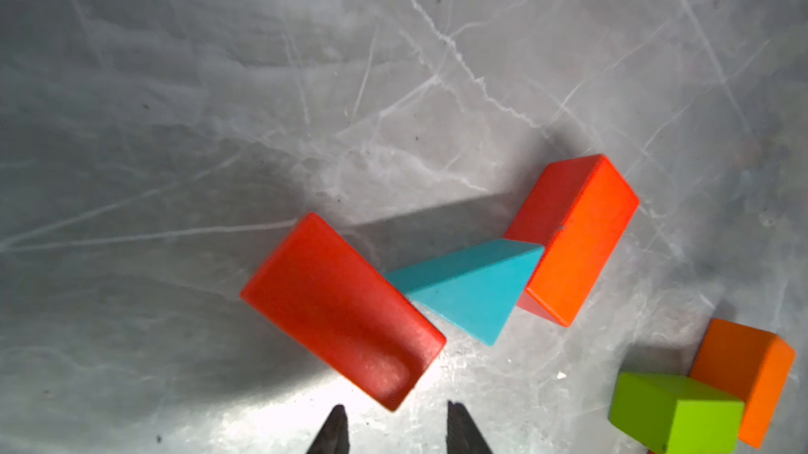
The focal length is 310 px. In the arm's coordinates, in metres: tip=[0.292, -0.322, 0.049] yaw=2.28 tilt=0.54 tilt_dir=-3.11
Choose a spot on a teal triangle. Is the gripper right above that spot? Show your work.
Teal triangle: pixel (469, 287)
Where the gripper would land: (402, 409)
Gap right in the picture ~ 0.023 m
Gap up in the picture ~ 0.036 m
Picture right, in the arm's axes = (cos(yaw), sin(yaw)) = (cos(2.28), sin(2.28)) = (-0.651, 0.759)
Picture up, in the arm's axes = (-sin(yaw), cos(yaw)) = (-0.759, -0.651)
Move = gap right * picture right + gap up * picture up = 0.023 * (-0.651, 0.759) + 0.036 * (-0.759, -0.651) = (-0.042, -0.006) m
Goal = tip + move = (0.292, -0.322) + (-0.042, -0.006) = (0.250, -0.328) m
Distance to move = sqrt((-0.042)**2 + (-0.006)**2) = 0.042 m
Lined up (within 0.02 m)? 0.042 >= 0.02, so no
